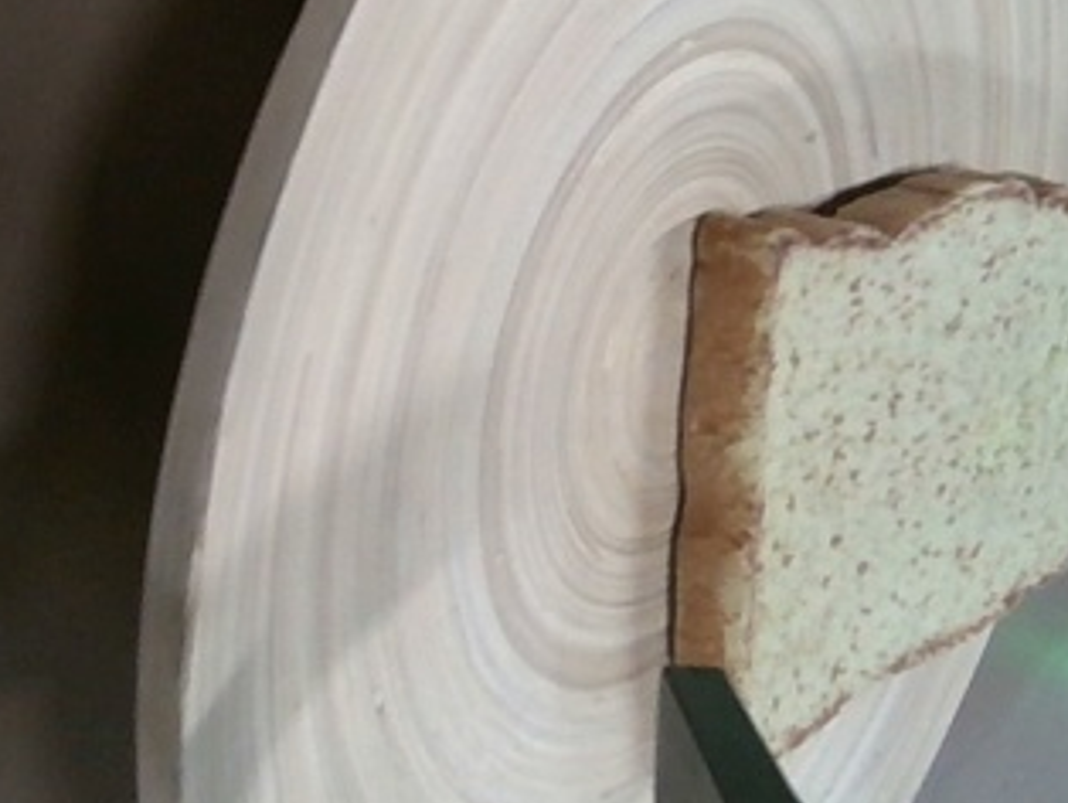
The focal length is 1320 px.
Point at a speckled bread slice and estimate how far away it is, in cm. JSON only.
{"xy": [906, 358], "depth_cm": 27.4}
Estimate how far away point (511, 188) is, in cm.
19.2
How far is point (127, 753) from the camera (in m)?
0.195
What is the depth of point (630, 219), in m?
0.225
